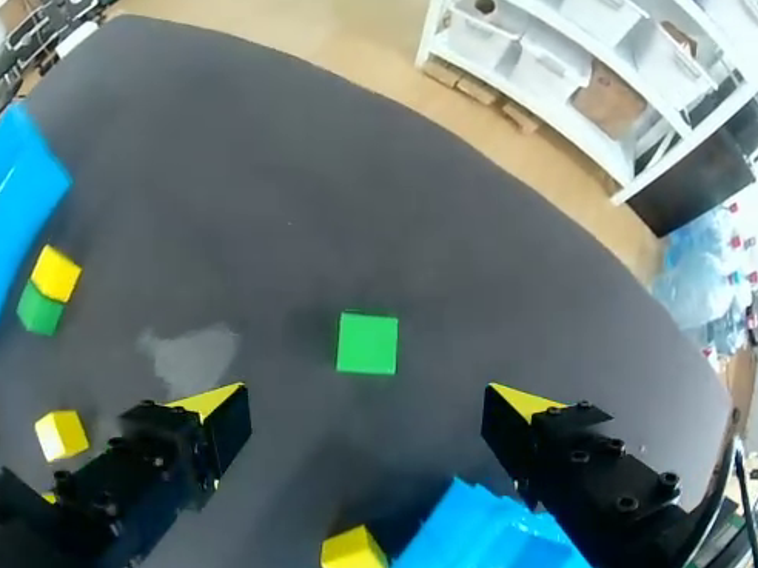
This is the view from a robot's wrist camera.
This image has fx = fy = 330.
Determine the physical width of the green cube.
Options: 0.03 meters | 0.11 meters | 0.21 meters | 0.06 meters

0.03 meters

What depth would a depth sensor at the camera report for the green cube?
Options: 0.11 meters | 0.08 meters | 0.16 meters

0.16 meters

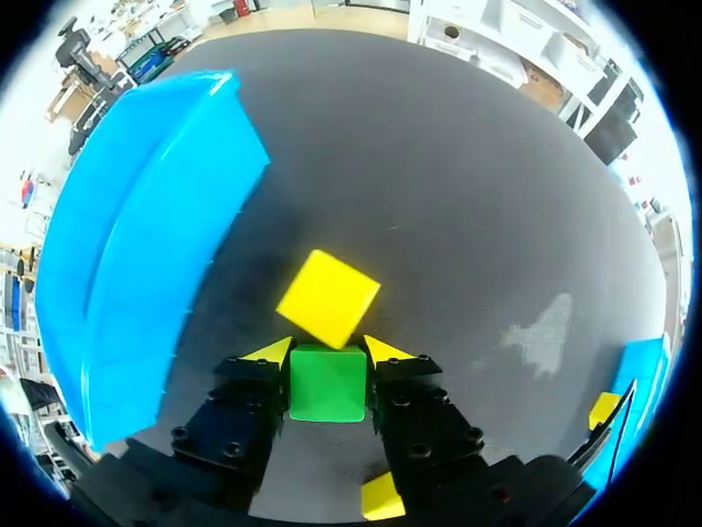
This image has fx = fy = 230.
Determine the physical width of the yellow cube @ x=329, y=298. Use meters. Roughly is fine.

0.03 meters.

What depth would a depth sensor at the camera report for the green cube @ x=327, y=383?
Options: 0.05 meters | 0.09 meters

0.09 meters

